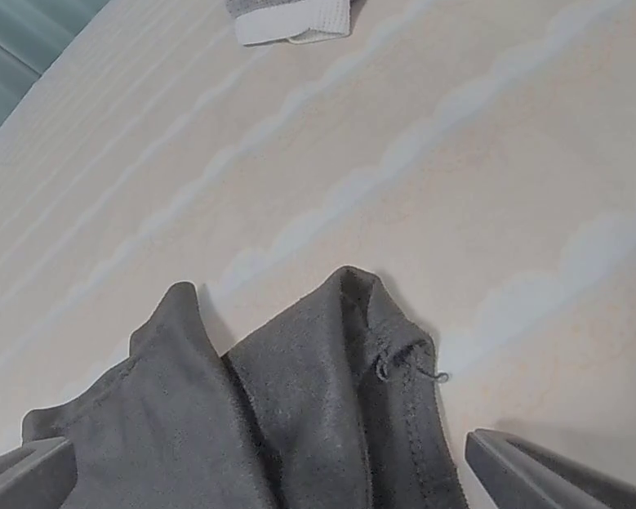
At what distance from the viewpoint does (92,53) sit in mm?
666

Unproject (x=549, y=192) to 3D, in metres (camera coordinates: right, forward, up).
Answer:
(0.073, 0.125, 0.019)

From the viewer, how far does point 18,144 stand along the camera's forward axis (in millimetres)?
711

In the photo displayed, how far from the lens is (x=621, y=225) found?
0.358 ft

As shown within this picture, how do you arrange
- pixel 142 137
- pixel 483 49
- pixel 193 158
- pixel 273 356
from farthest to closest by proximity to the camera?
pixel 142 137 > pixel 193 158 > pixel 483 49 > pixel 273 356

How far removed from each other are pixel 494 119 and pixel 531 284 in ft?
0.21

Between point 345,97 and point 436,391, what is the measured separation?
140 millimetres

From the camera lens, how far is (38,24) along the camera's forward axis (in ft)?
3.89

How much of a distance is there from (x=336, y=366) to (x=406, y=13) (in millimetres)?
179

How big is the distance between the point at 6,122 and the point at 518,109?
1473mm

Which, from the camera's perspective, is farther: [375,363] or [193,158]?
[193,158]

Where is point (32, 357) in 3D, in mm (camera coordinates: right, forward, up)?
(-206, 263, -78)

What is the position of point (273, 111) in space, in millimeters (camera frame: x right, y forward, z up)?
(-24, 225, 79)

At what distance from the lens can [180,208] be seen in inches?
9.18

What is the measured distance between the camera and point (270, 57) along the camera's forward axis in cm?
25.7

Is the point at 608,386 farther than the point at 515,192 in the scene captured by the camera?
No

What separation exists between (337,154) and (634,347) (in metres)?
0.13

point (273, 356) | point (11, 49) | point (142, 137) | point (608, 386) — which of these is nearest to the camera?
point (608, 386)

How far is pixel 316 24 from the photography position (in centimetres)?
22.7

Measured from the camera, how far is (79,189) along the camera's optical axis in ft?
1.14

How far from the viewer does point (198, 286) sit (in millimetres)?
195

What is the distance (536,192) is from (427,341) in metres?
0.06

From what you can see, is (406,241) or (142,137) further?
(142,137)
